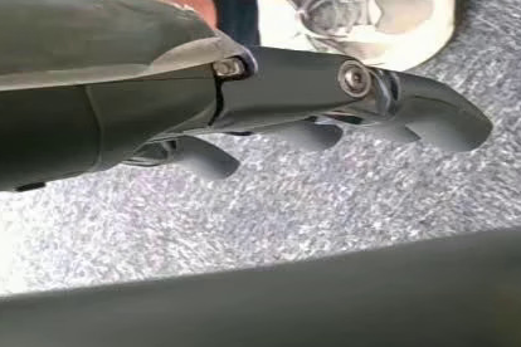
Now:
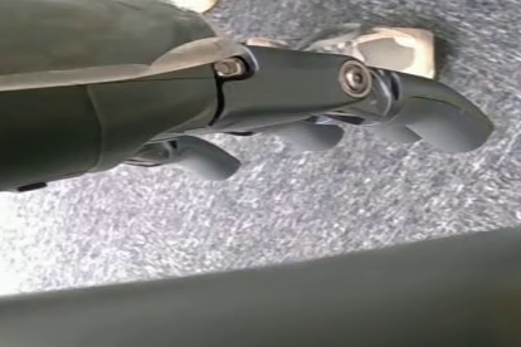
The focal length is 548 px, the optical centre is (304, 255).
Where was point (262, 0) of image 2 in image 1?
out of view
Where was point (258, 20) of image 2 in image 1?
out of view
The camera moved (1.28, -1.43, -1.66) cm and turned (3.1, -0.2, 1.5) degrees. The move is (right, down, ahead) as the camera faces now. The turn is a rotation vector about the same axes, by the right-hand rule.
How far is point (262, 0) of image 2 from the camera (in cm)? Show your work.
Same point in image 1: out of view, so can't triangulate
Depth ≈ 86.2 cm
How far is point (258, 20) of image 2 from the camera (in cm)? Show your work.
Same point in image 1: out of view, so can't triangulate
Depth ≈ 87.6 cm
